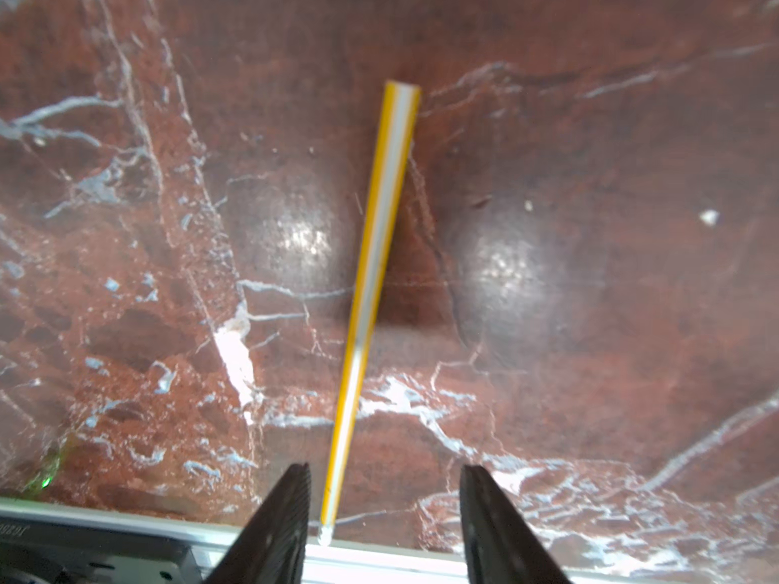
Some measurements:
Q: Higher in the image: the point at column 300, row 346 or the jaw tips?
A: the point at column 300, row 346
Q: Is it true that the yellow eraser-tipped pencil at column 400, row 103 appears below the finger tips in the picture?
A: no
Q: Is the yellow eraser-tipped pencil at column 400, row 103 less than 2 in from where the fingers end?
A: no
